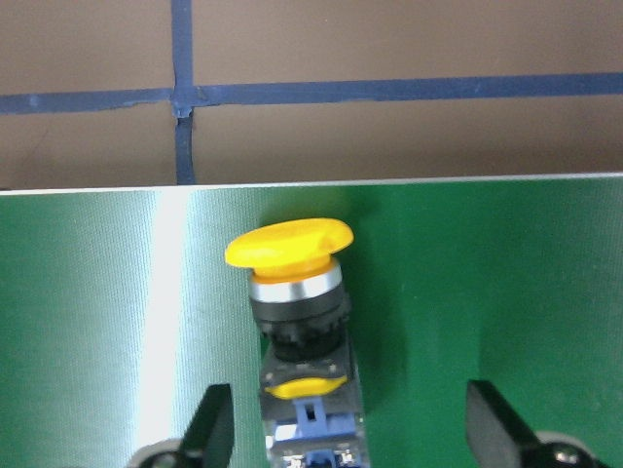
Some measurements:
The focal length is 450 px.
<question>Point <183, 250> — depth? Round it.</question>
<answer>16 centimeters</answer>
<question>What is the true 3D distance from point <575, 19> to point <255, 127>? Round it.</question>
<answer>16 centimeters</answer>
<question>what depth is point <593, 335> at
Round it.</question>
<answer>16 centimeters</answer>
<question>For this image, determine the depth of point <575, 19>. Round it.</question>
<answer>21 centimeters</answer>
